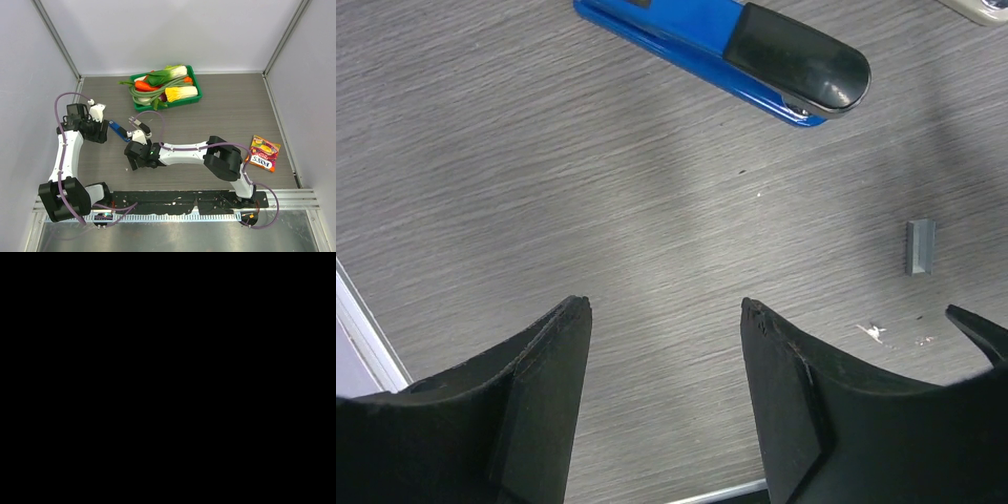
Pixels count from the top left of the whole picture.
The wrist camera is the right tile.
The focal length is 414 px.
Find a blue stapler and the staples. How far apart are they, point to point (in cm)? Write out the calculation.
Blue stapler: at (725, 47), depth ~ 17.8 cm
Staples: at (921, 246), depth ~ 25.5 cm
Offset in the image plane ~ 15.8 cm
Depth offset = 25.5 - 17.8 = 7.7 cm
Straight-line distance = sqrt(offset in the image plane**2 + depth offset**2) = sqrt(15.8**2 + 7.7**2) = 17.6 cm
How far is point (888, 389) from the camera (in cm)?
6.5
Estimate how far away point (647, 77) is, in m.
0.229
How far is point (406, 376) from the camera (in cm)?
29.1
